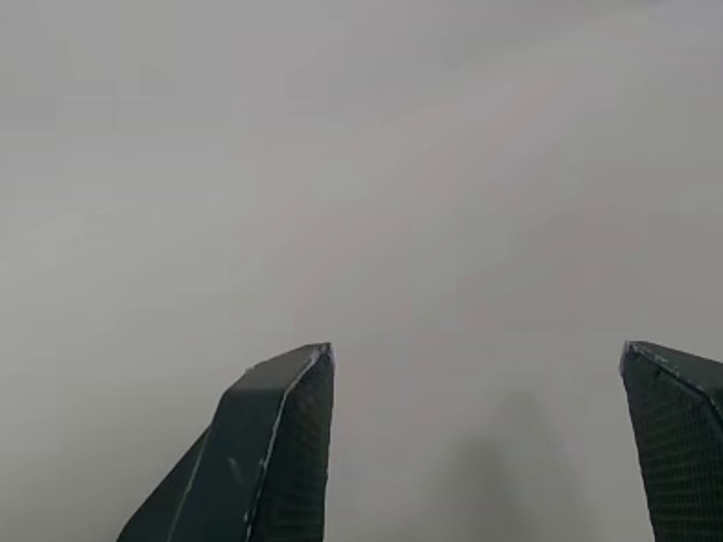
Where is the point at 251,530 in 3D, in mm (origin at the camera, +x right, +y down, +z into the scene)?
(-9, 22, 63)

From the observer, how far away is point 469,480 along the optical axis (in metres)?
0.12

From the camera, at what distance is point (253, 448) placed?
0.227 feet

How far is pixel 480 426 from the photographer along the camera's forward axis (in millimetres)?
121

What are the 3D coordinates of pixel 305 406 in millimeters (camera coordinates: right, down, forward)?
(-6, 16, 84)

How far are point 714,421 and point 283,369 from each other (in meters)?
0.05

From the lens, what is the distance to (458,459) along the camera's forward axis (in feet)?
0.39

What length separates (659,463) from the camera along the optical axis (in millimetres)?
87

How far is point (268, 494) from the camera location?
2.62 inches

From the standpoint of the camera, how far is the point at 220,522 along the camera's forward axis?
0.06 meters

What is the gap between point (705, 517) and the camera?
7.1 cm

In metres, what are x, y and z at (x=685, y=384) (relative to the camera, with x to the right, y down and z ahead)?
(0.036, 0.013, 0.078)

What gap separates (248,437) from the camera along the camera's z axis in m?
0.07
